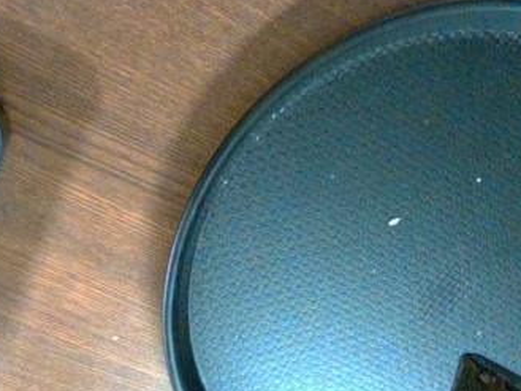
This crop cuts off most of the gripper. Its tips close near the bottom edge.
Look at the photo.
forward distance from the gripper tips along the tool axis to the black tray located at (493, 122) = 23.0 centimetres
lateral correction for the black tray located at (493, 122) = Right
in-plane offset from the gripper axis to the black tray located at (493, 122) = 17.3 centimetres to the right; 2.0 centimetres down
